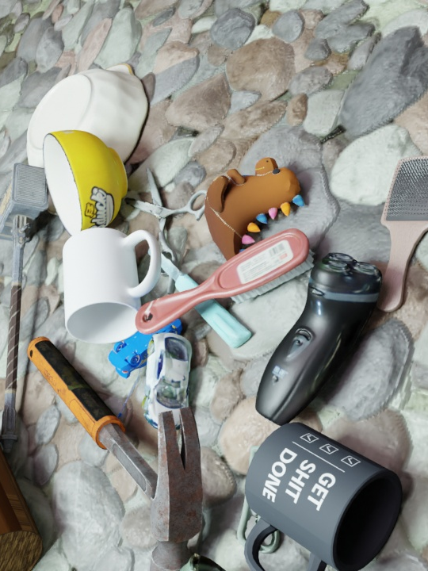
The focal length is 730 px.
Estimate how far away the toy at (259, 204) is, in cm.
65.6
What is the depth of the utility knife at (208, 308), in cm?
67.6
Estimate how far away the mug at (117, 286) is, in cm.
71.3
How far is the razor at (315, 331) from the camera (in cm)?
54.8
